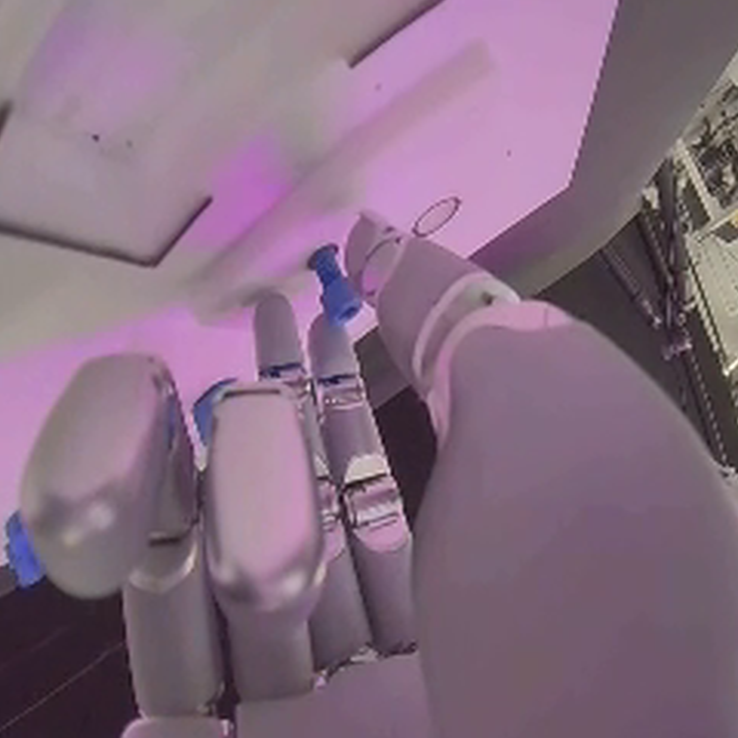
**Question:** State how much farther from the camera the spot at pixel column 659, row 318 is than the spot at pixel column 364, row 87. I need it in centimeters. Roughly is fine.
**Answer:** ~51 cm

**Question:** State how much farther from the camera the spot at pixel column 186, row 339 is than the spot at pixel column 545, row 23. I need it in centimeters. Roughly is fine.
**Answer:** ~4 cm

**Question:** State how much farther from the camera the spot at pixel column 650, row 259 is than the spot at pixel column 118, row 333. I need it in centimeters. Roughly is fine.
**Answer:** ~51 cm

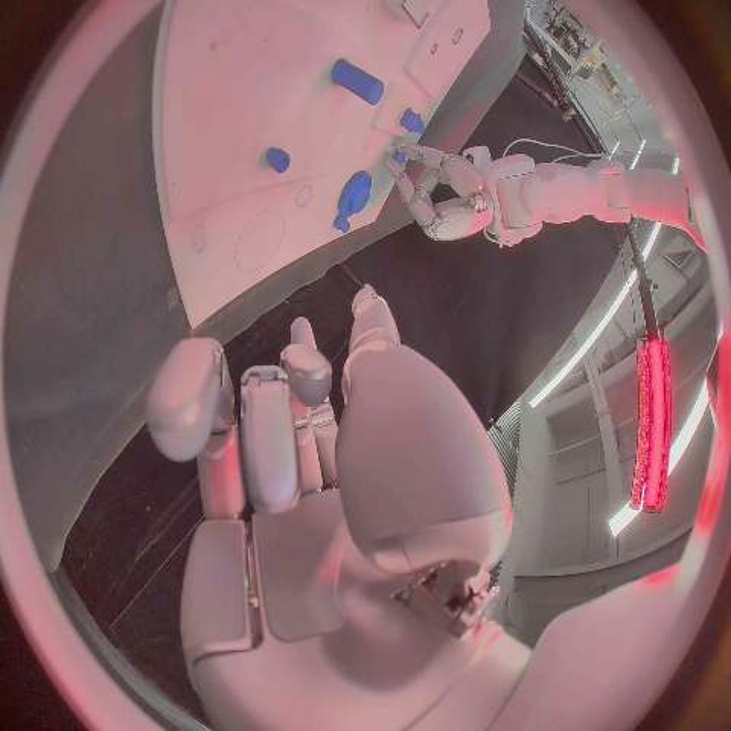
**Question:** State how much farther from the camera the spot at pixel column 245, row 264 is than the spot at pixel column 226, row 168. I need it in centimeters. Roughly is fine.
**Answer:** ~10 cm

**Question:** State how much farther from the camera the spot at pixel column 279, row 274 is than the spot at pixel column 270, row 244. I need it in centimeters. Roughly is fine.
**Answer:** ~7 cm

